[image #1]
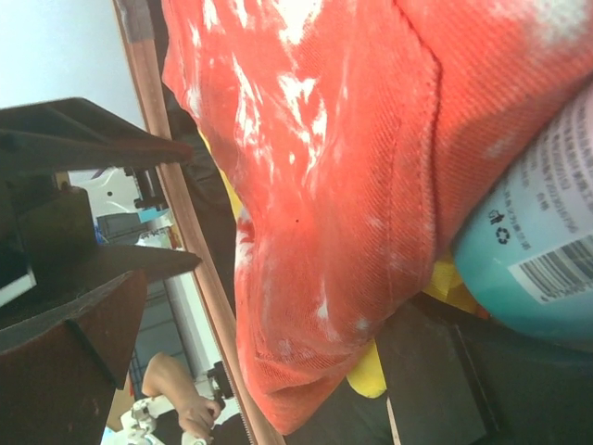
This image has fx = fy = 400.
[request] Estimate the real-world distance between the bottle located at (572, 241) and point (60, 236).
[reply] Straight line: 23.6 cm.
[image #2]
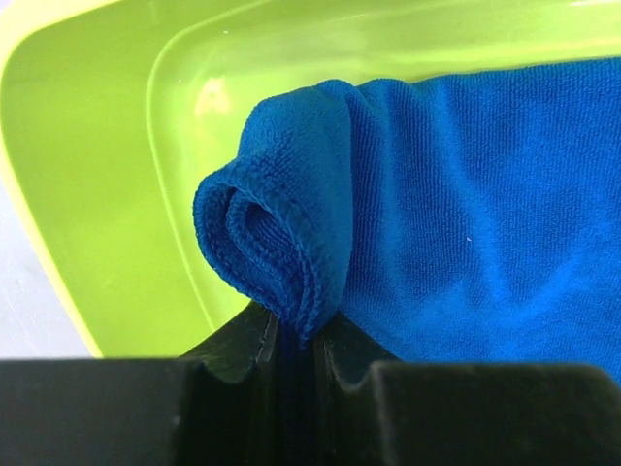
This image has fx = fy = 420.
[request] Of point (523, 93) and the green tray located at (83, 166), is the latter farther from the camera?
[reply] Yes
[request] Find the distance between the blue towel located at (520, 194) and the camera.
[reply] Roughly 15.3 cm from the viewpoint.
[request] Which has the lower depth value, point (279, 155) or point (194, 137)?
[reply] Point (279, 155) is nearer.
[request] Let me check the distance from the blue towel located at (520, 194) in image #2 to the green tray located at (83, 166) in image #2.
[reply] Somewhere around 17.7 cm.
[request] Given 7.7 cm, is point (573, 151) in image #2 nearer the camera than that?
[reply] No
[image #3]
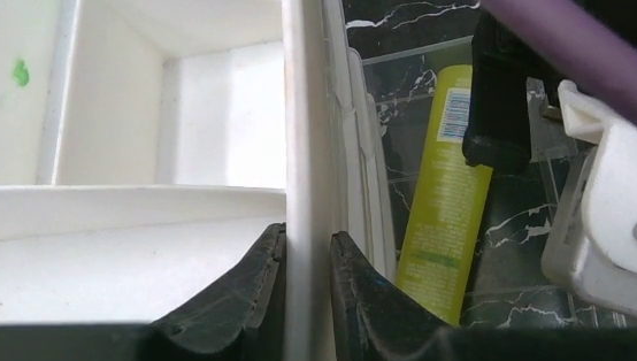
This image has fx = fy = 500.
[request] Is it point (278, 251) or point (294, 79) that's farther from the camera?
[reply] It would be point (294, 79).
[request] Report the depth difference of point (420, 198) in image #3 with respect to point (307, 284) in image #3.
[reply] It's 19.5 cm farther away.
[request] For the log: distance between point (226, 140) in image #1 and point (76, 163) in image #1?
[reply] The distance is about 8.4 cm.
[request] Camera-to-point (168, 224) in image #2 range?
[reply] Looks like 22.8 cm.
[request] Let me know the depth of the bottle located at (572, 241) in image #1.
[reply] Depth: 6.3 cm.
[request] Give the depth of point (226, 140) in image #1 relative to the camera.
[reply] Maybe 22.8 cm.
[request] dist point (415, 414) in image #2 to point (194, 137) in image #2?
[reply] approx 19.7 cm
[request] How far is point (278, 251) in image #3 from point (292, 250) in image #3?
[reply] 0.9 cm or so.
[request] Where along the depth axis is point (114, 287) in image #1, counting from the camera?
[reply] I'd say 11.5 cm.
